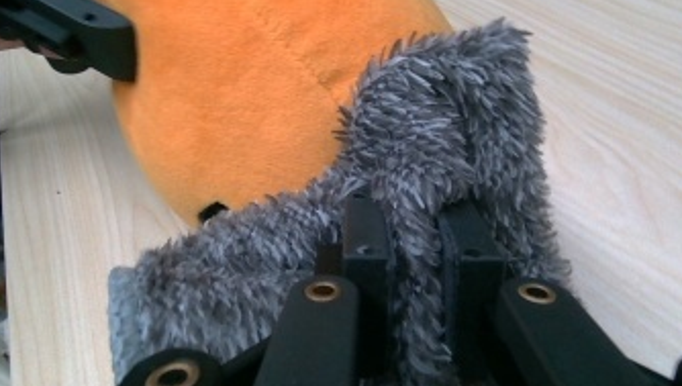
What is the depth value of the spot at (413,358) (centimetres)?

It's 7.9 centimetres away.

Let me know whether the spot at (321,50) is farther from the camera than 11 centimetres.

yes

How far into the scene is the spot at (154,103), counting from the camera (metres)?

Depth: 0.165 metres.

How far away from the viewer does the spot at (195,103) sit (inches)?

Depth: 6.2 inches.

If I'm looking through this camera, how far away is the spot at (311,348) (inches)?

2.3 inches, roughly.

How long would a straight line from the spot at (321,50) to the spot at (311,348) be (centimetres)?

Close to 10.2 centimetres.

